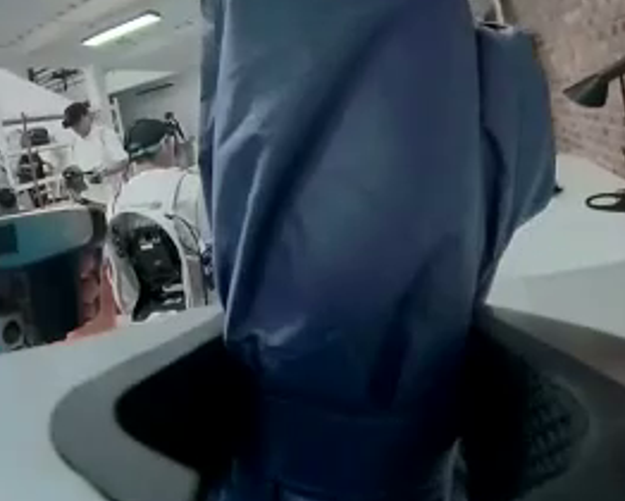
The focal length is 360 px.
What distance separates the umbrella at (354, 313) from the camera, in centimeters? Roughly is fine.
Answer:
9 centimeters
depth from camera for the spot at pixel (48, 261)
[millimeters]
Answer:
214 millimeters
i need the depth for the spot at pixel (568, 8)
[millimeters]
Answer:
1132 millimeters
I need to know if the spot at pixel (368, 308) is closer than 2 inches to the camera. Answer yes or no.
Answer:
No
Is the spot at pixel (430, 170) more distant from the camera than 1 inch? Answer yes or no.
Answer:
Yes
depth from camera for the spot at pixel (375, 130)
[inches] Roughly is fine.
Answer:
3 inches
